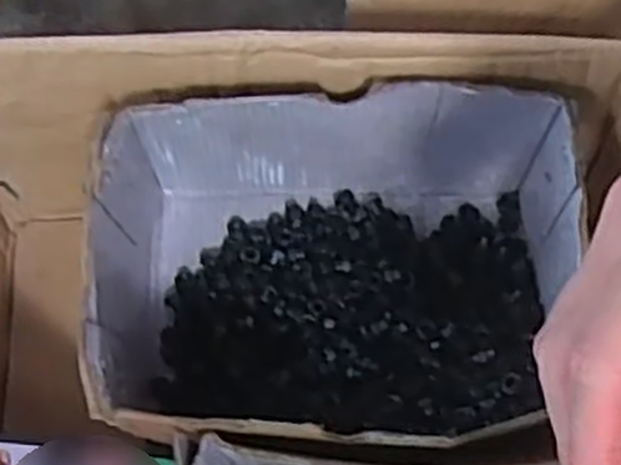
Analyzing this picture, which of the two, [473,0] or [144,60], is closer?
[144,60]

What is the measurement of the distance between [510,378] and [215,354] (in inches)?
5.58

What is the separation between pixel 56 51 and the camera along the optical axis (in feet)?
1.405

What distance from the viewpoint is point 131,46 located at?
0.427 metres

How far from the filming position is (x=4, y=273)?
0.506 meters

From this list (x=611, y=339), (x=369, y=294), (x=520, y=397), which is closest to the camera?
(x=611, y=339)

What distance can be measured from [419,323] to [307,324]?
5.5 centimetres

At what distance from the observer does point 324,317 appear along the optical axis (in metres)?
0.477

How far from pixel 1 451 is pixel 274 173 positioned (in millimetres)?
205

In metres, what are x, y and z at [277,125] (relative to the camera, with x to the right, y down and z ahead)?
(-0.015, -0.049, 0.446)

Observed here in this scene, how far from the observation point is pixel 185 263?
1.660 feet

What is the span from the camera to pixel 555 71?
42.8 cm

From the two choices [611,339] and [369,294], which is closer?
[611,339]

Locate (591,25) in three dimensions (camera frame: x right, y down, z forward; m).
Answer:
(0.141, -0.104, 0.489)

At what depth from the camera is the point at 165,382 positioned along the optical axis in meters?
0.480

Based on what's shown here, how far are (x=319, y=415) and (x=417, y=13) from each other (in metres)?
0.206

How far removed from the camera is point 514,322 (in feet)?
1.513

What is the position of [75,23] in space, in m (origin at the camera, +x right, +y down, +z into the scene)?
(-0.142, -0.127, 0.598)

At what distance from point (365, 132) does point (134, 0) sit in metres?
0.215

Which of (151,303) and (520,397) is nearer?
(520,397)

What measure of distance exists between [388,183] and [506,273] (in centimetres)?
7.9

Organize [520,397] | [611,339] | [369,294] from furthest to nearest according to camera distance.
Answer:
[369,294] > [520,397] > [611,339]

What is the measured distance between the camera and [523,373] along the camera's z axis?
0.437m
